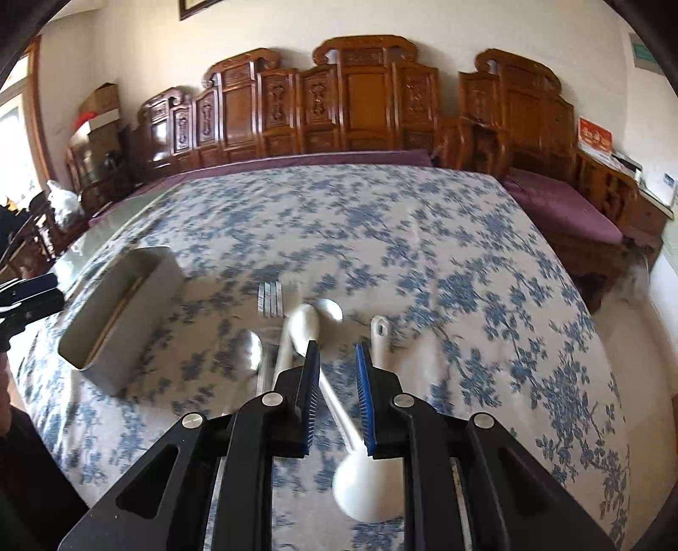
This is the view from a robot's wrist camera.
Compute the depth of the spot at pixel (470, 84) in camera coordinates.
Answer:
approx. 850 mm
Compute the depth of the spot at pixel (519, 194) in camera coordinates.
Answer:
approx. 661 mm
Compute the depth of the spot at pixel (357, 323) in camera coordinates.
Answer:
approx. 254 mm
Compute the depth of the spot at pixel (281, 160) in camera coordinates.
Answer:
approx. 1152 mm
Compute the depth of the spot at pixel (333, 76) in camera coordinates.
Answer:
approx. 978 mm
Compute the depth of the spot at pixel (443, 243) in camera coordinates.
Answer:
approx. 343 mm
